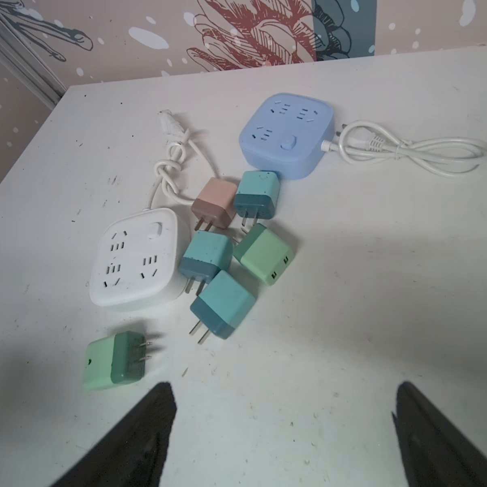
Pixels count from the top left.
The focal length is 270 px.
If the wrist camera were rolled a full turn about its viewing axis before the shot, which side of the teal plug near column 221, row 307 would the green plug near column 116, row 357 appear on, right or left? left
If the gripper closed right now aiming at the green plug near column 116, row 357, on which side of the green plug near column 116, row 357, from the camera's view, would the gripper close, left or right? right
